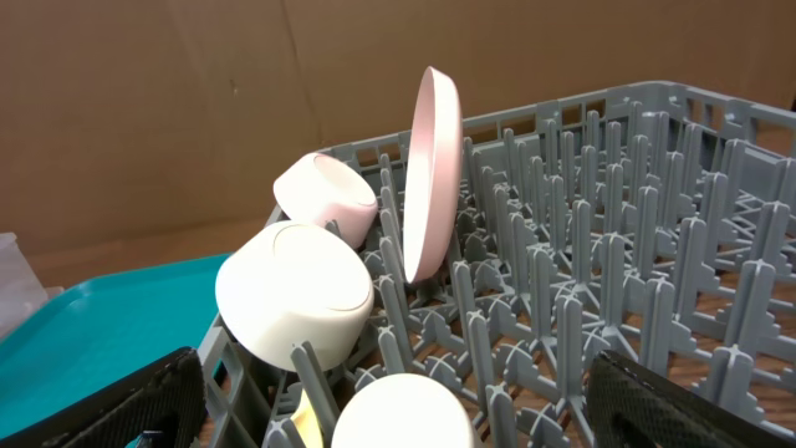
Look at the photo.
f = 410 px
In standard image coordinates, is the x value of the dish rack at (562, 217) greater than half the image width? yes
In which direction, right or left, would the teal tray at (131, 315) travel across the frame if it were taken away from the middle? left
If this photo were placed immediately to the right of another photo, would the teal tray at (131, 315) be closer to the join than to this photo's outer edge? yes
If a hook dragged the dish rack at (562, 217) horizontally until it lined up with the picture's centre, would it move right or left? left
